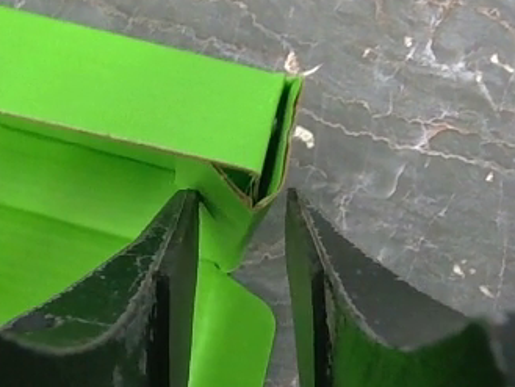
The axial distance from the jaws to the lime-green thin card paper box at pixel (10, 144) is 1.4in.
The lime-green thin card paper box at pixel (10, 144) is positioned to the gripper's left.
